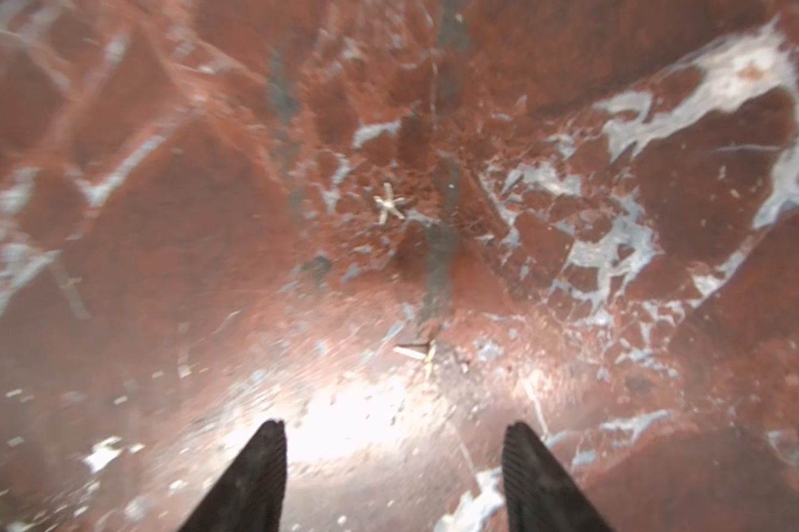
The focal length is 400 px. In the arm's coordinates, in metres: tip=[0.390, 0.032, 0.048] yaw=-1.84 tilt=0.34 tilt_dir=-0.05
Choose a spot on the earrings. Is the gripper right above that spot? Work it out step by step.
Earrings: pixel (392, 209)
Spot straight below the gripper: (401, 360)
Offset right in the picture ≈ -0.004 m
Offset up in the picture ≈ 0.047 m
Picture right, in the arm's axes = (cos(yaw), sin(yaw)) = (cos(-1.84), sin(-1.84)) = (-0.266, -0.964)
Picture up, in the arm's axes = (-sin(yaw), cos(yaw)) = (0.964, -0.266)
Move = offset right · picture right + offset up · picture up = -0.004 · (-0.266, -0.964) + 0.047 · (0.964, -0.266) = (0.046, -0.009) m
New position = tip + move = (0.390, 0.032) + (0.046, -0.009) = (0.436, 0.023) m
Distance to move = √(0.046² + (-0.009)²) = 0.047 m
Lined up (within 0.02 m)? 0.047 ≥ 0.02, so no
